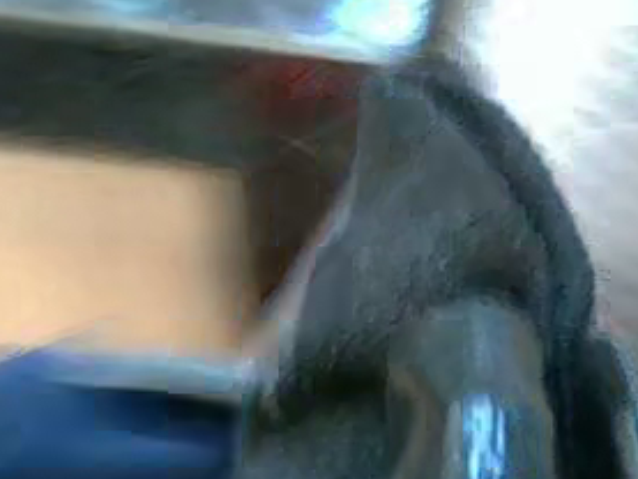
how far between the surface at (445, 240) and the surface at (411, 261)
Estimated: 0.5 centimeters.
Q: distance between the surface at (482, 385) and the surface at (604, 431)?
Straight line: 1.0 centimeters.
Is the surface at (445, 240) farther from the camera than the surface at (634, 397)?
Yes.
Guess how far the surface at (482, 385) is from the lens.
7.1 centimeters or so.
